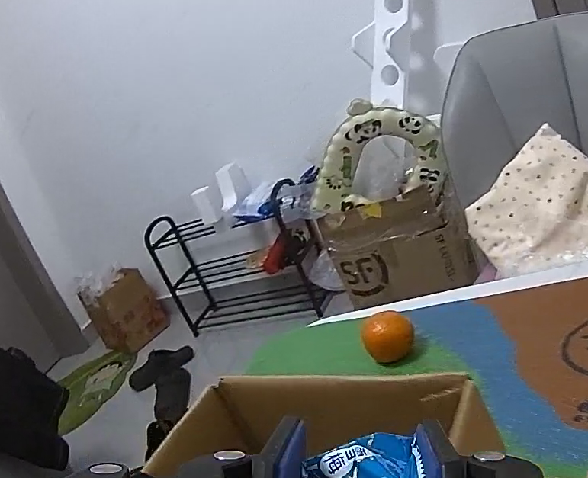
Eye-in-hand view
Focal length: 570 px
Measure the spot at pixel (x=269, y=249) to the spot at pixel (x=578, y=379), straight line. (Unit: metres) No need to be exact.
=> 1.8 meters
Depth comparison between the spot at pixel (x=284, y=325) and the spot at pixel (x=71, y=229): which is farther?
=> the spot at pixel (x=71, y=229)
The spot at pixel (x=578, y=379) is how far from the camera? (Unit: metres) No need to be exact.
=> 0.3 meters
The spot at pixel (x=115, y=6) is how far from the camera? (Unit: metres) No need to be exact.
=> 2.1 meters
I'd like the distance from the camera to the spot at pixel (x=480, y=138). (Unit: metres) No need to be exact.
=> 0.9 meters
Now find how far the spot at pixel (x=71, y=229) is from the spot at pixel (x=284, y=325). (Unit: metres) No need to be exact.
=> 1.2 meters
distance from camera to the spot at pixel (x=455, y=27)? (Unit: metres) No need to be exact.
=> 1.7 meters
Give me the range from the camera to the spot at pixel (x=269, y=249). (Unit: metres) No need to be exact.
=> 2.1 meters
